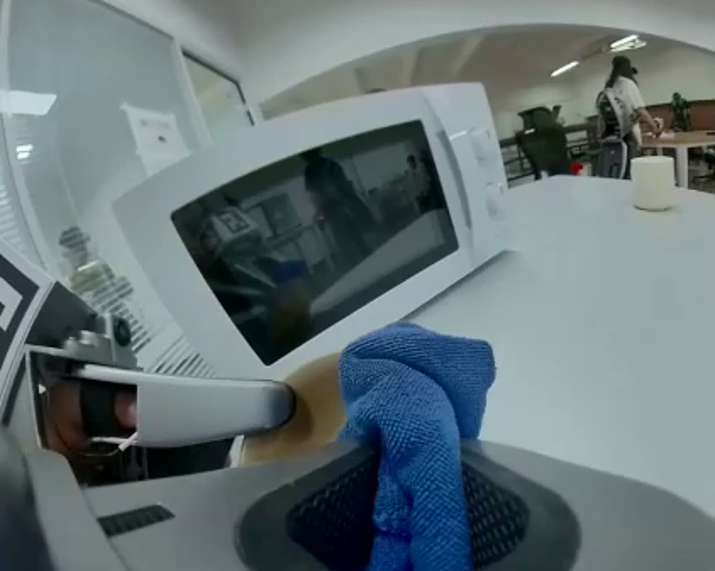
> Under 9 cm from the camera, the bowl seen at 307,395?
nope
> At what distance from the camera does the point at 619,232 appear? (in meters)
Its depth is about 0.255 m.
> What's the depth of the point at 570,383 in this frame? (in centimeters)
13.2 cm or so.
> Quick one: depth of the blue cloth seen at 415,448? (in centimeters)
7.5 cm or so.
